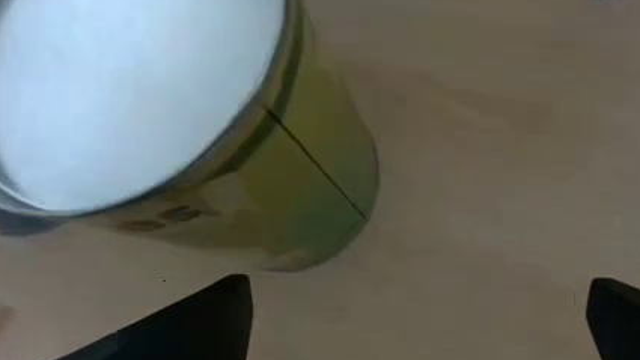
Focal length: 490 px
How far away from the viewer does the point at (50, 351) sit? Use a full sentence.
From the lens, the point at (50, 351) is about 23.6 centimeters away.
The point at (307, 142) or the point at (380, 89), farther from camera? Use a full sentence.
Seen from the camera, of the point at (307, 142) and the point at (380, 89) the further one is the point at (380, 89).
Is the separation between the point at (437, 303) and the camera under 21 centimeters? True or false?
True.
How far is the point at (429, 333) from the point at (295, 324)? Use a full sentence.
As the crow flies, the point at (429, 333) to the point at (295, 324) is 4.6 centimeters.
